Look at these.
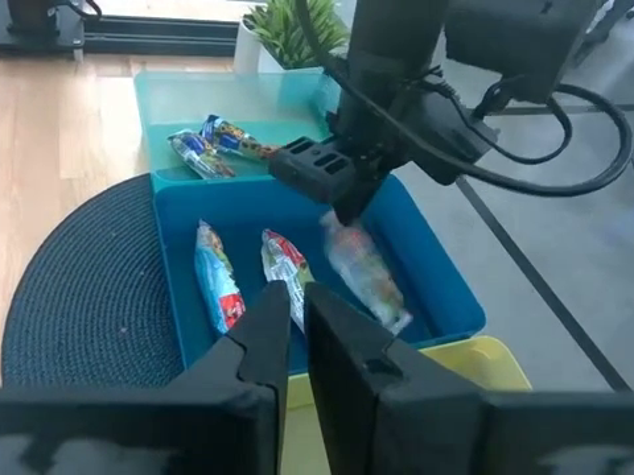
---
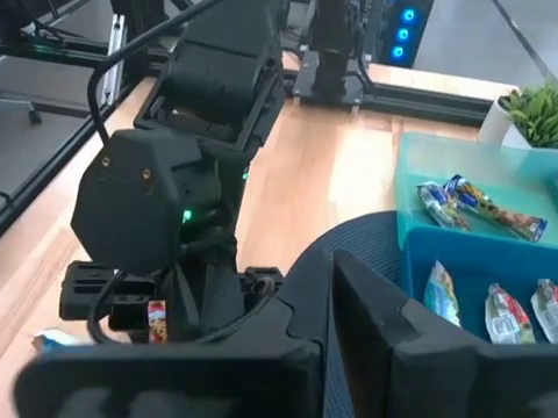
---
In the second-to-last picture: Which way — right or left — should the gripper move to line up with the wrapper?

left

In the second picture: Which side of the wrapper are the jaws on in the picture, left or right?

left

